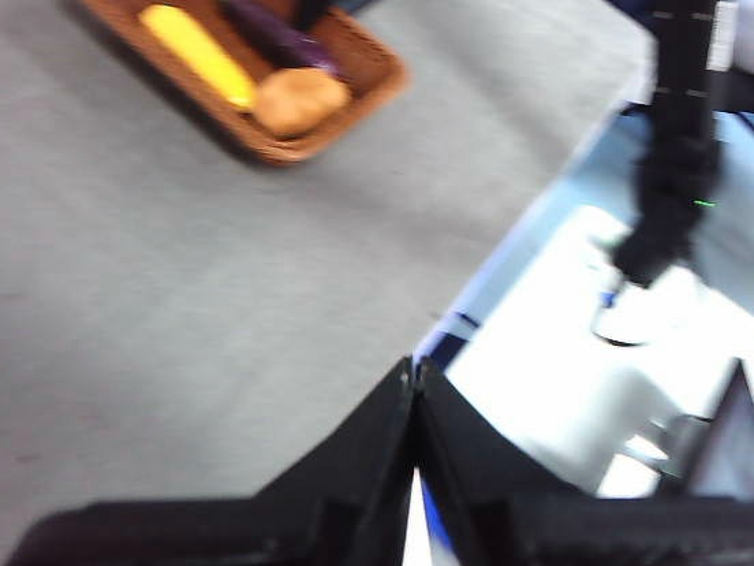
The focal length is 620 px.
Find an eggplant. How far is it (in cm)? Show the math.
Location: (284, 45)
Edge pixels: (261, 54), (283, 21)
Span in the image = sqrt((283 - 261)**2 + (54 - 21)**2) = 40 px
Physical span ~ 4.0 cm
Distance from the camera = focal length * physical span / span in the image = 620 * 4.0 / 40 = 62.0 cm
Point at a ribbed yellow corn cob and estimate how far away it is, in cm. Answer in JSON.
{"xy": [172, 25], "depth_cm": 58.9}
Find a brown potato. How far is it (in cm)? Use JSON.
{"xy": [292, 101], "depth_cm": 57.9}
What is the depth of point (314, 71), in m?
0.613
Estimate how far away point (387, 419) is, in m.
0.100
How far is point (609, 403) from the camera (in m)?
0.563
